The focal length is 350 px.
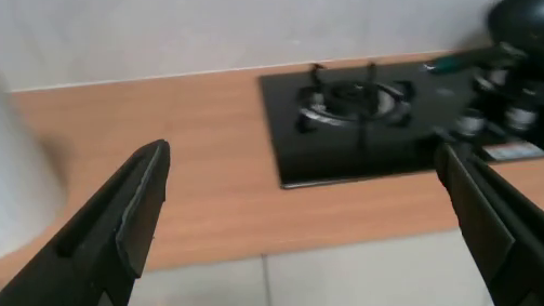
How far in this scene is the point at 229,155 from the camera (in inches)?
23.46

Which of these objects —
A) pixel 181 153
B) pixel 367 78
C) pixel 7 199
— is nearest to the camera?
pixel 7 199

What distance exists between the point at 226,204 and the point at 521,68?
60.1 cm

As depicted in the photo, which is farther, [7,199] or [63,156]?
[63,156]

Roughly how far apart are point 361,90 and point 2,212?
0.623 meters

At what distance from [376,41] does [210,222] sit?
717mm

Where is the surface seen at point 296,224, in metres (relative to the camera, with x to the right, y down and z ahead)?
(0.033, 0.094, 0.466)

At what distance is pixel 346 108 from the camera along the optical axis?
685mm

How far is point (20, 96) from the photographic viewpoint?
82.2cm

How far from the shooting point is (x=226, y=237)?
448mm

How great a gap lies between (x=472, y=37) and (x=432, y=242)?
72.7 centimetres

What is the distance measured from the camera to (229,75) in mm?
888

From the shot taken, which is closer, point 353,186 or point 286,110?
point 353,186

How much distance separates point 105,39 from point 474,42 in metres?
0.978

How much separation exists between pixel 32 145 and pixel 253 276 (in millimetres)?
338

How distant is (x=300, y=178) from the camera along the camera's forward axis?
1.758 ft

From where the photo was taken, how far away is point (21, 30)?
0.817m

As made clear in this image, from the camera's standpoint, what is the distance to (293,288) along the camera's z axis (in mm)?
540

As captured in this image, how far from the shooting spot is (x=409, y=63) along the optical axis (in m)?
0.909

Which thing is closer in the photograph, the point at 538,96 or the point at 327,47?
the point at 538,96

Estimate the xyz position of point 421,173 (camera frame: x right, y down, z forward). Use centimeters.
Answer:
(23.1, 3.2, 54.1)

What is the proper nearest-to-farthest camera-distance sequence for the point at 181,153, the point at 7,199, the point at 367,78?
1. the point at 7,199
2. the point at 181,153
3. the point at 367,78

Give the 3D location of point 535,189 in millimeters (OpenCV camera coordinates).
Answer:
(383, 53, 500)
